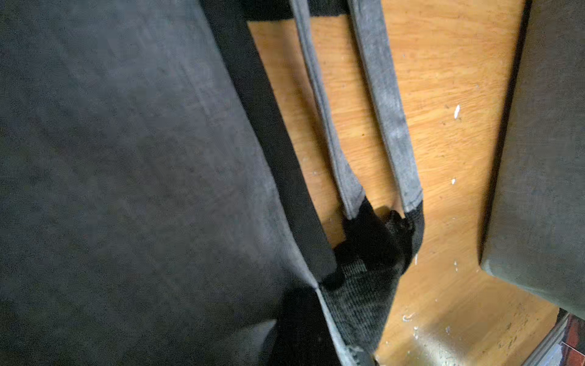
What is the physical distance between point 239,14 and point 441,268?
0.649 feet

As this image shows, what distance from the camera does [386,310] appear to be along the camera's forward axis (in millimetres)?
100

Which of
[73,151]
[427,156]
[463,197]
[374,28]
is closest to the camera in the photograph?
[73,151]

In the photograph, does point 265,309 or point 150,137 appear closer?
point 150,137

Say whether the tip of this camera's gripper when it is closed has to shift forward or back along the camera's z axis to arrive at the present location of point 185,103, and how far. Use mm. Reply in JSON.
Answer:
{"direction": "back", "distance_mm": 31}

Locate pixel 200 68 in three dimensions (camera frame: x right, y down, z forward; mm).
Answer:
(-29, -33, 63)

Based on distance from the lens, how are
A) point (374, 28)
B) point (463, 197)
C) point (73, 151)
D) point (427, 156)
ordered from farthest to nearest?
point (463, 197) > point (427, 156) > point (374, 28) > point (73, 151)

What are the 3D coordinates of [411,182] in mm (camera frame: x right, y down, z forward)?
(64, 0, 111)

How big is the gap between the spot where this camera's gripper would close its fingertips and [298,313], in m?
0.018

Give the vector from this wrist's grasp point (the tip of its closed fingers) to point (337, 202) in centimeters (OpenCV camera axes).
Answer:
(2.1, -4.1, 0.5)

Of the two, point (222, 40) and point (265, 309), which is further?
point (265, 309)

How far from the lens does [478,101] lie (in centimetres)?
13.5

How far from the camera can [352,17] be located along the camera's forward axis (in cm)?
8.0

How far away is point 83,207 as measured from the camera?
61mm

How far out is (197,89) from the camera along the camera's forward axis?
64 mm

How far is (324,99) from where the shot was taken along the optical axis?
0.078 meters

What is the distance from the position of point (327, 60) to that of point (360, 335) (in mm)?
118

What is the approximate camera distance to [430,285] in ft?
0.521

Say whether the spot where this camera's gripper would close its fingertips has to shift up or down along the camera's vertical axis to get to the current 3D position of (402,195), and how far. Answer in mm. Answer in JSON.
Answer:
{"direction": "up", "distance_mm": 43}

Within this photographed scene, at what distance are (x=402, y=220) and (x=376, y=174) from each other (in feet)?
0.105

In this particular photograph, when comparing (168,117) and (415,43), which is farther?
(415,43)

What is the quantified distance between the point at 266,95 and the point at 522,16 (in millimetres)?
193

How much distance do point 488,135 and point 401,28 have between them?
11.2 cm

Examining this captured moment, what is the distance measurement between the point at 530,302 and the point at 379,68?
42.1 centimetres

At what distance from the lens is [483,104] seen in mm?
138

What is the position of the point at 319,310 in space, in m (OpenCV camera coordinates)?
(0.010, 0.046, 0.078)

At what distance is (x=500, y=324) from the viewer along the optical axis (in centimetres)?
25.3
